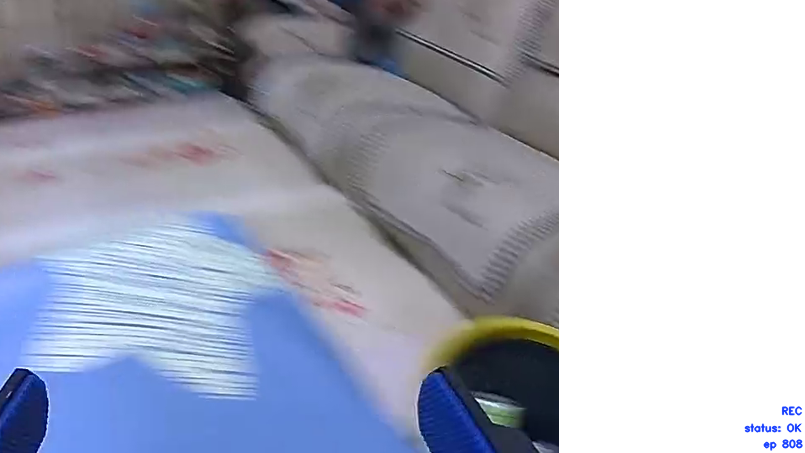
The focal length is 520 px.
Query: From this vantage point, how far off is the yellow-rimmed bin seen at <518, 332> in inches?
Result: 18.2 inches.
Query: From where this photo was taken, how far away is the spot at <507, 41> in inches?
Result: 64.7 inches.
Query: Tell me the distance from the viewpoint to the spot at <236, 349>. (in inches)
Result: 13.8 inches.
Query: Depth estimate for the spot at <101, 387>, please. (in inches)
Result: 12.1 inches.
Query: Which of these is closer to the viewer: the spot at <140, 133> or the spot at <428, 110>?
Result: The spot at <428, 110>.
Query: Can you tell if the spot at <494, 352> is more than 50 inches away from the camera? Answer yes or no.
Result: No.
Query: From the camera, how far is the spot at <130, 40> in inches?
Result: 95.4 inches.
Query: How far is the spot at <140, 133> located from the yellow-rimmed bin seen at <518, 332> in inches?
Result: 70.1 inches.
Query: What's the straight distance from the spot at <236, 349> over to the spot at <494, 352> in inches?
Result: 10.9 inches.
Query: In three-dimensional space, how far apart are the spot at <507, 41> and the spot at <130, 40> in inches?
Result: 69.6 inches.
